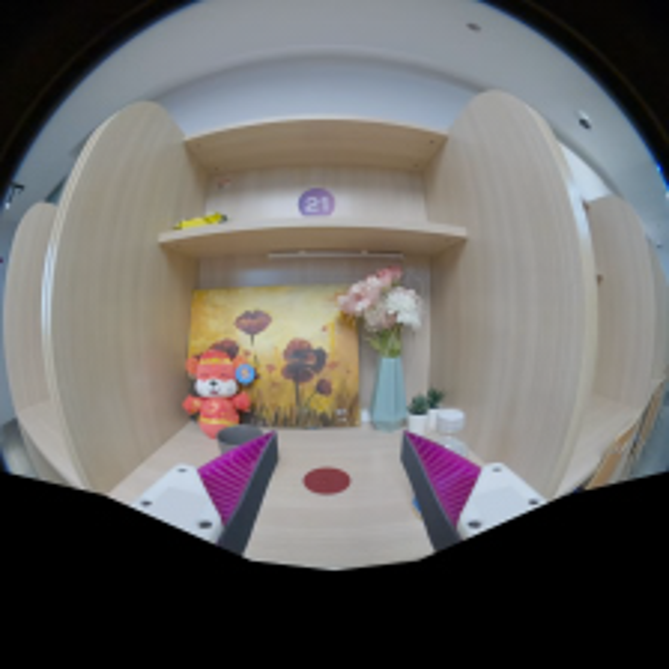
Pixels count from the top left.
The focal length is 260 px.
Between the red coaster at pixel (327, 479) and the desk at pixel (330, 515), which is further from where the shot was taken? Return JSON.

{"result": "red coaster"}

Measure how far the stuffed toy at pixel (216, 389) and the desk at pixel (330, 515) are from each other. Use m. Round it. Return JSON.

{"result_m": 0.40}

Would the flower vase at pixel (386, 380) be more than 1 m from the camera in this shot? Return JSON.

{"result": false}

Which one's further back, the stuffed toy at pixel (216, 389) or the spot at (389, 168)? Return JSON.

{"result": "spot at (389, 168)"}

Determine the distance from the spot at (135, 356) to the flower vase at pixel (386, 380). Use m. Round it. Return JSON.

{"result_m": 0.60}

Are the camera and the spot at (231, 279) separated by more than 1.5 m? Return JSON.

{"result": false}

What depth would a depth sensor at the camera report for the spot at (321, 536) in m? Round it. Return JSON.

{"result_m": 0.29}

